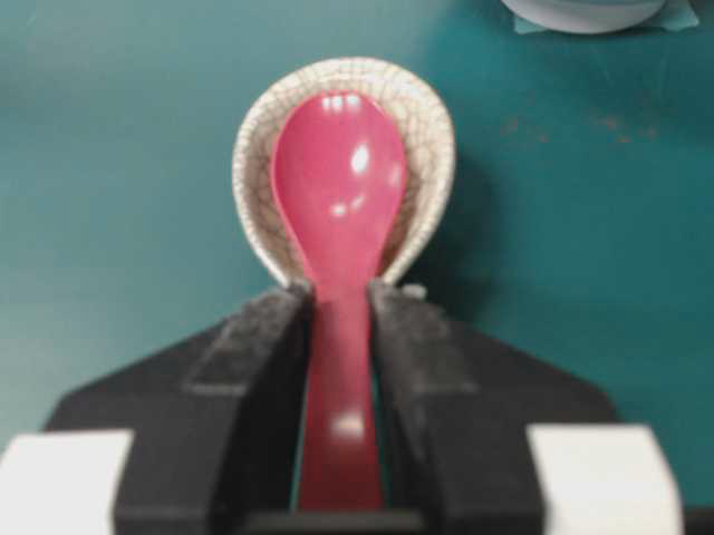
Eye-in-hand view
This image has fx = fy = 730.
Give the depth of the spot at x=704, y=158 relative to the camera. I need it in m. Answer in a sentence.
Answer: The camera is separated from the spot at x=704, y=158 by 0.229m.
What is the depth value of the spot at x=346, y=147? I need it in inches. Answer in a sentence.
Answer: The range from the camera to the spot at x=346, y=147 is 8.0in.
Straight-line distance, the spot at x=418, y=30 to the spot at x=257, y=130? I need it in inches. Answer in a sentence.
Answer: The distance of the spot at x=418, y=30 from the spot at x=257, y=130 is about 3.7in.
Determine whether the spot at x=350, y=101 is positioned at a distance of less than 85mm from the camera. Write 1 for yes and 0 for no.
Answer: 0
